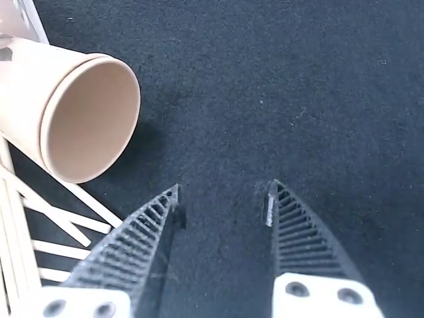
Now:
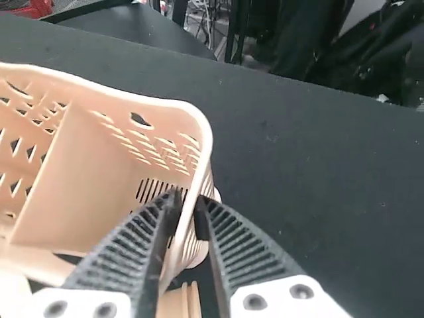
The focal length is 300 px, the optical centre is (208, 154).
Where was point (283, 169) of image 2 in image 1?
[269, 32]
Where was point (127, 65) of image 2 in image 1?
out of view
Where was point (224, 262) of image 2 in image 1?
on the gripper
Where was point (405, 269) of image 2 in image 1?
[417, 134]
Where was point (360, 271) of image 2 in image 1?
[362, 141]
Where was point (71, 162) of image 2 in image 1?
out of view
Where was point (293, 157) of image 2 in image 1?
[282, 16]
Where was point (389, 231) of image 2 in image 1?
[398, 94]
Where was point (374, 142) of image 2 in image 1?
out of view
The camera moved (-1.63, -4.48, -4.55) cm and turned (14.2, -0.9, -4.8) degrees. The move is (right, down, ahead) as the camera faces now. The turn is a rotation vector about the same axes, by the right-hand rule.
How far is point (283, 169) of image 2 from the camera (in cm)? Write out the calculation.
Match in image 1: (269, 32)
Lens distortion: small
With the camera's turn undone = (269, 32) rotated by (-14.2, 0.9, 4.8) degrees = (276, 117)
Shift in y = 117 - 169 = -52 px
Pixels from centre = 117 - 154 = -37 px
Depth = (focal length · move down - pixels from centre · move ahead) / shift = (300 · (-4.48) - (-37) · (-4.55)) / (-52) = (-1344 - 168.35) / (-52) = -1512.35 / (-52) = 29.1 cm
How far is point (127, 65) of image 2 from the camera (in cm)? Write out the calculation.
Match in image 1: out of view, so can't triangulate
Depth by eye ≈ 37.2 cm
